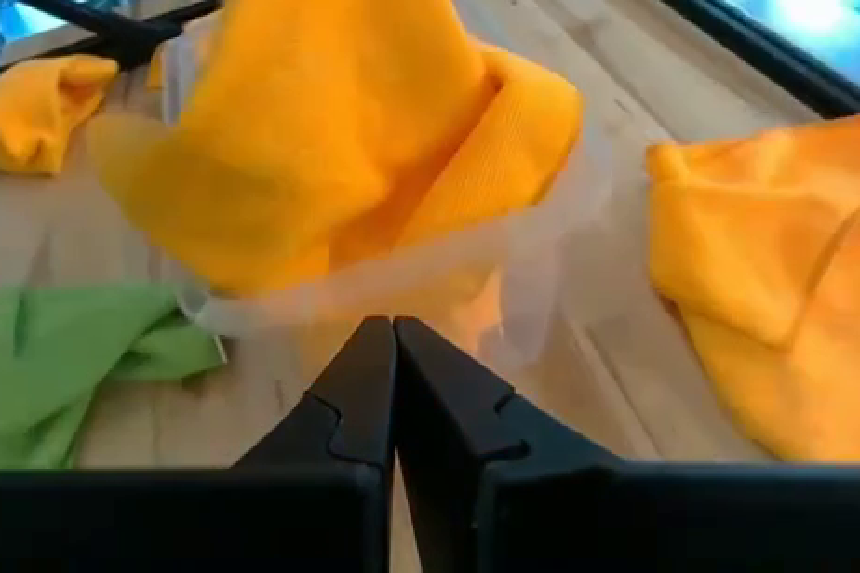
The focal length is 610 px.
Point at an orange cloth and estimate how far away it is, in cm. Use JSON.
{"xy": [373, 133], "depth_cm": 23.2}
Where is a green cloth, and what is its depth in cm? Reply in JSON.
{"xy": [13, 350], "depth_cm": 37.2}
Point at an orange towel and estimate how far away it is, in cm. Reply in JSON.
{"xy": [21, 116], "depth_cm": 57.5}
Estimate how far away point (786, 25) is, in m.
1.845
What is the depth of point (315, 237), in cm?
23.4
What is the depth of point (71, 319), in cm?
40.7
